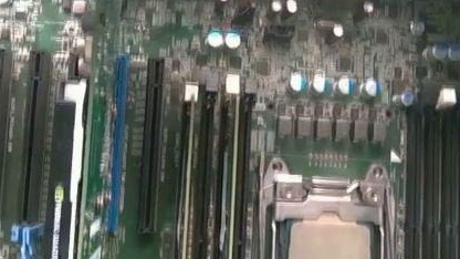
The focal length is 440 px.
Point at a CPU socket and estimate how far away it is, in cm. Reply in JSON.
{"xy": [323, 237], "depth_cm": 22.9}
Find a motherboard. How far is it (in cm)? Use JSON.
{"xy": [122, 141], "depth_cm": 23.0}
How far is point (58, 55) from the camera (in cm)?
23.5
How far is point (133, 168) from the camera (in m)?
0.233
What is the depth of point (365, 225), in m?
0.233
